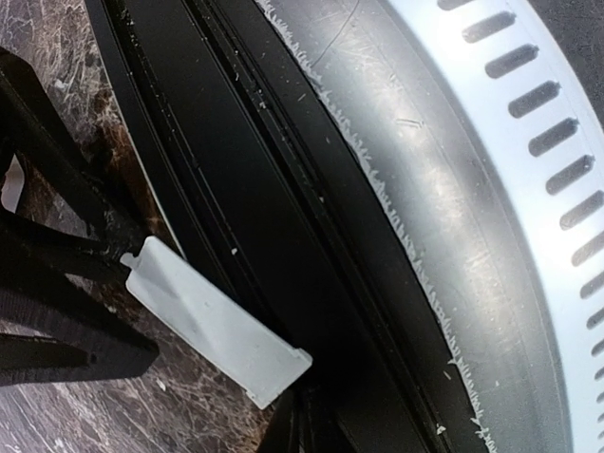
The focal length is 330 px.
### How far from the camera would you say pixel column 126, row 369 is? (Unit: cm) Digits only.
6.5

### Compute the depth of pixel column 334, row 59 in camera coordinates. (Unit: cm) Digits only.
7.5

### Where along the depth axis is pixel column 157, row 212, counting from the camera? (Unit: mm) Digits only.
97

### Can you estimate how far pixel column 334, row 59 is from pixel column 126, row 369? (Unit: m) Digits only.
0.092

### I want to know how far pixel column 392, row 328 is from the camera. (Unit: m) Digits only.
0.084

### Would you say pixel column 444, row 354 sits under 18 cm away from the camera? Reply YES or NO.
YES.

